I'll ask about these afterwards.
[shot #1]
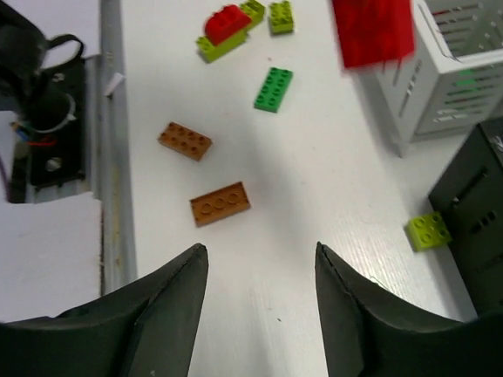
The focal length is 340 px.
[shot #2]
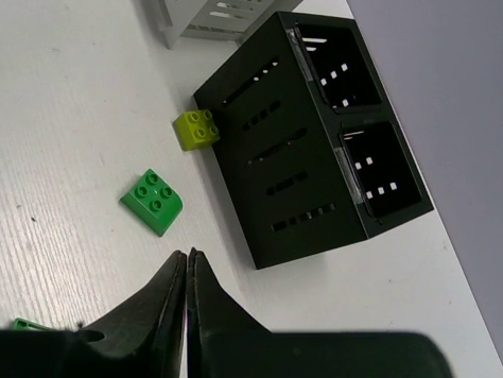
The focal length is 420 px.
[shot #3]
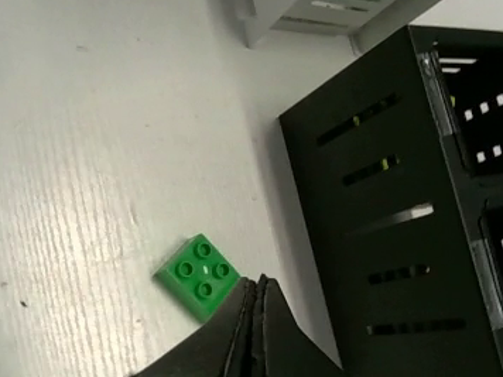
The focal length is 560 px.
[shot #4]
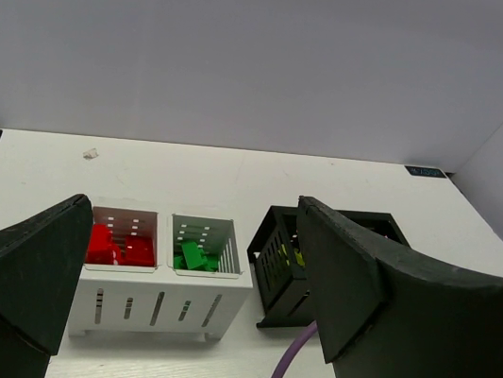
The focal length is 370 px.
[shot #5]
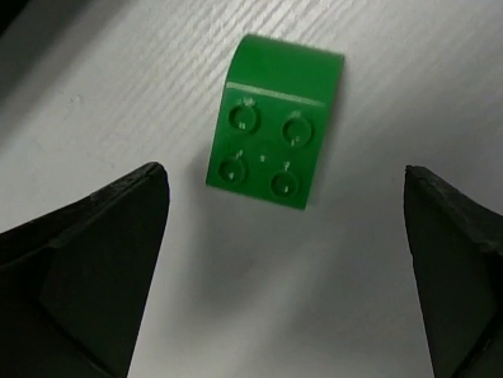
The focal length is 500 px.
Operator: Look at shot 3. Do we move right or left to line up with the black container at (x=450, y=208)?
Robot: Right
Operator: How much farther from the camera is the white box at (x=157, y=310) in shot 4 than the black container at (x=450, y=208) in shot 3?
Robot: 12.8 centimetres
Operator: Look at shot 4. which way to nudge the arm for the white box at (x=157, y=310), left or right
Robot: Left
